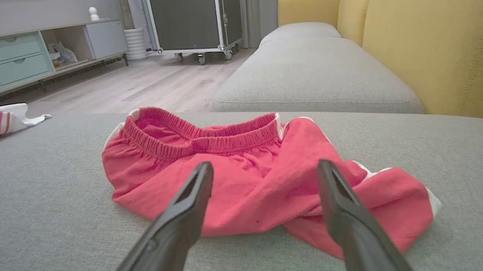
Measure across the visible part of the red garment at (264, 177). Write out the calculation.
Real size: about 31.2 cm
Opposite edges: (103, 152), (439, 206)
Apparent size = sqrt((439 - 103)^2 + (206 - 152)^2) = 340 px
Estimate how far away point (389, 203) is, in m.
0.202
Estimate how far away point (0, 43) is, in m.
1.626
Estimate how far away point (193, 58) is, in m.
3.022
